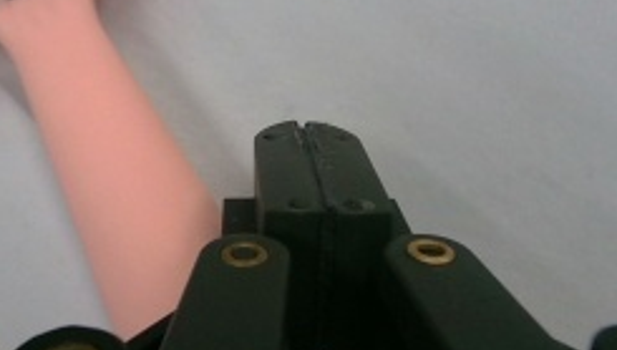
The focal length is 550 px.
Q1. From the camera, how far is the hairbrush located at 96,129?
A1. About 12.4 cm from the camera.

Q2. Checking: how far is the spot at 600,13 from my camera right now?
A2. Roughly 16.0 cm from the viewpoint.

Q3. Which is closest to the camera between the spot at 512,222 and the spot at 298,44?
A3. The spot at 512,222 is closest.

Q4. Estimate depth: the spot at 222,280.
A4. The spot at 222,280 sits about 7.0 cm away.

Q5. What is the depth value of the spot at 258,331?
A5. Its depth is about 6.2 cm.

